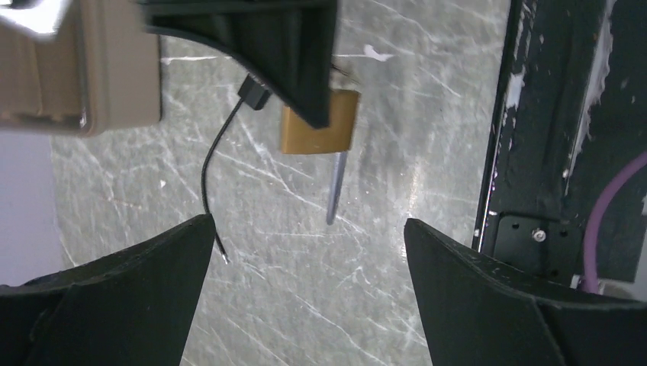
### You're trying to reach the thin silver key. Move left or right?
Right, no doubt.

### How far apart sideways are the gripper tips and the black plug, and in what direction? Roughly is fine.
That's 0.08 metres to the left.

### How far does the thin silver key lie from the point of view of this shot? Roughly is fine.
I'd say 0.27 metres.

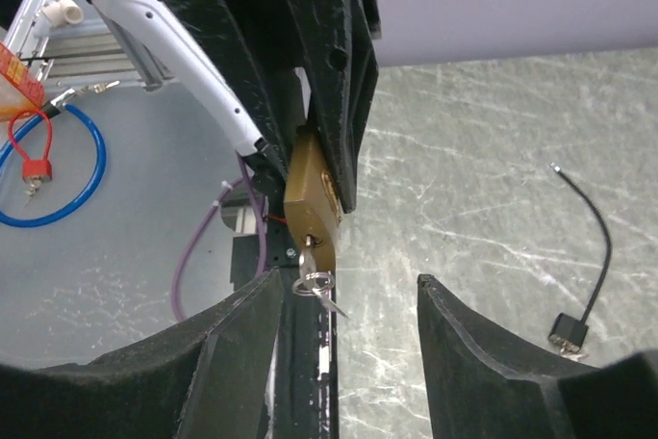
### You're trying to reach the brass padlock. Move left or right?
Left, no doubt.

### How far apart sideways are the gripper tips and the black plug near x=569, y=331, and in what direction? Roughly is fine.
That's 0.24 metres to the right.

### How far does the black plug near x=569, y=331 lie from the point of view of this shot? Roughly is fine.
I'd say 0.46 metres.

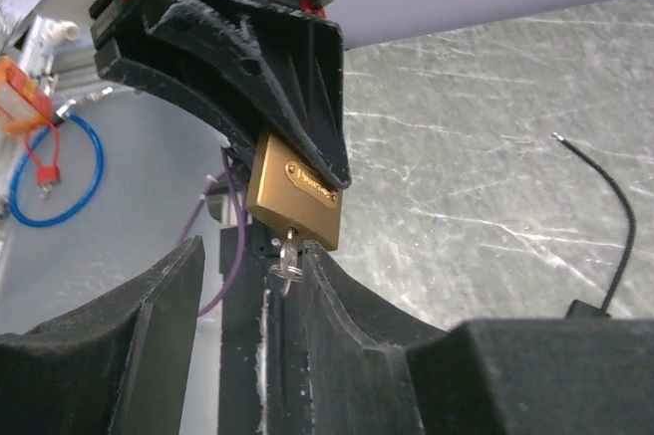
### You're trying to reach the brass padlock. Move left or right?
Right, no doubt.

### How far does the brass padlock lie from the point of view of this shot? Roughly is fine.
I'd say 0.19 metres.

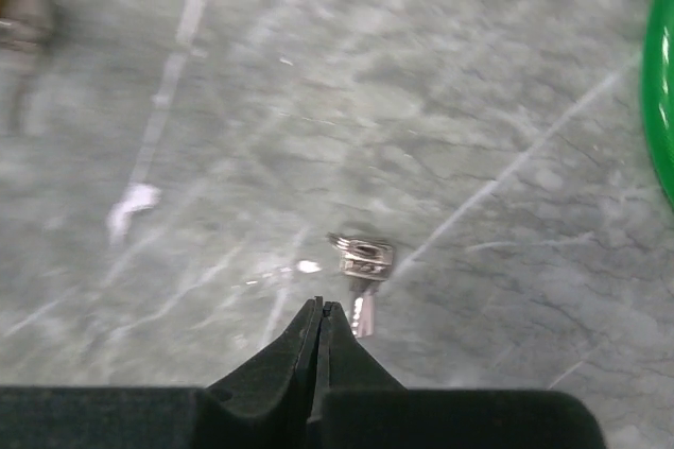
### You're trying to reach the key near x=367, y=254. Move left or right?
Right, no doubt.

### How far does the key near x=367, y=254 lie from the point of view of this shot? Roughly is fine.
I'd say 0.19 metres.

